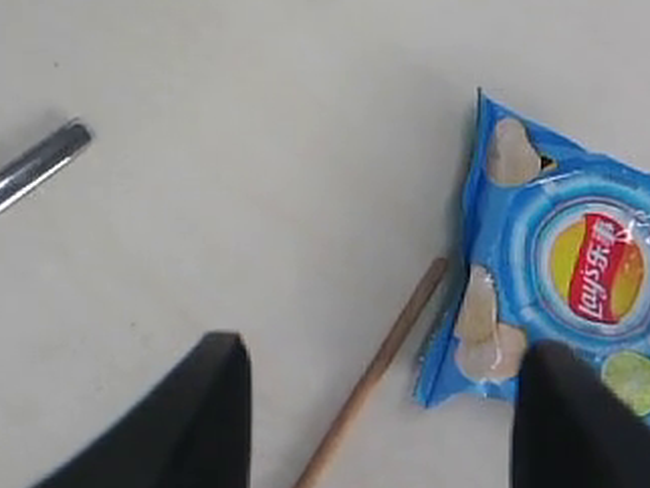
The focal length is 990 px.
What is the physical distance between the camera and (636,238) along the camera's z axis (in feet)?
1.266

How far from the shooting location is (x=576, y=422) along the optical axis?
96 millimetres

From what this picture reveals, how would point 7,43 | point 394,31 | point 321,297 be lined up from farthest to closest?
point 394,31, point 321,297, point 7,43

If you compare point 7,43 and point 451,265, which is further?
point 451,265

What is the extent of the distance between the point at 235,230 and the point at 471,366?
0.099 m

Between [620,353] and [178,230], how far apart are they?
170 millimetres

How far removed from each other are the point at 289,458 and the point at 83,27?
0.170 metres

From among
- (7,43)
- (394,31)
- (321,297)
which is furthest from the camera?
(394,31)

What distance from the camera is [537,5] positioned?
0.445 metres

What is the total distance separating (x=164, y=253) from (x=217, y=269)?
2.0 centimetres

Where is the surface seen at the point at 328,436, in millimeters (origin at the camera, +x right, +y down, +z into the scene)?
(1, 69, 364)

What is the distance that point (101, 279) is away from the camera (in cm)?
34.2

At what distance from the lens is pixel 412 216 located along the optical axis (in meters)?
0.397

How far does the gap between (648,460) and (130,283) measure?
27.4 cm

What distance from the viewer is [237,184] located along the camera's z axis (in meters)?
0.369

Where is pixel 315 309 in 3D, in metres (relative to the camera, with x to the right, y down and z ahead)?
(-0.003, 0.024, 0.373)

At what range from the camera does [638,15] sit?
0.470 m

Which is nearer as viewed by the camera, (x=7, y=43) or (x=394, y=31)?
(x=7, y=43)

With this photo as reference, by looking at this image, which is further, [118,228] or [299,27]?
[299,27]

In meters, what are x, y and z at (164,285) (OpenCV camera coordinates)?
(-0.056, 0.014, 0.351)

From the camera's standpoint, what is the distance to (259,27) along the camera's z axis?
1.264ft

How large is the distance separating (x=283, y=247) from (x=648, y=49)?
0.218 metres

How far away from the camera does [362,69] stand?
1.315ft
